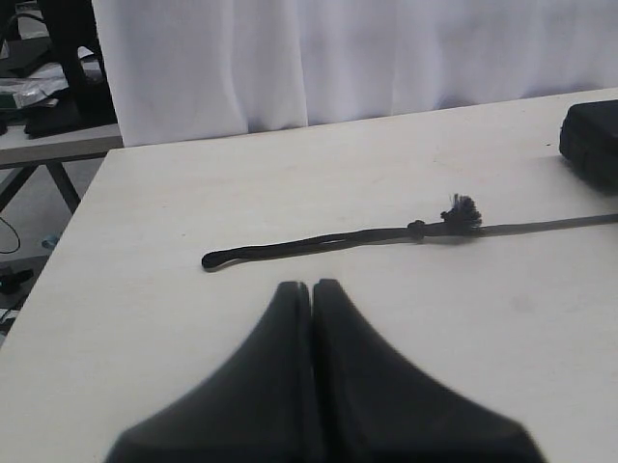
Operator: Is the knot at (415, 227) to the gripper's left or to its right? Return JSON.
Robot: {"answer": "right"}
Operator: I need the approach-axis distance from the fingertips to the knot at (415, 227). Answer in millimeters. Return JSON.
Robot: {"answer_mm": 319}
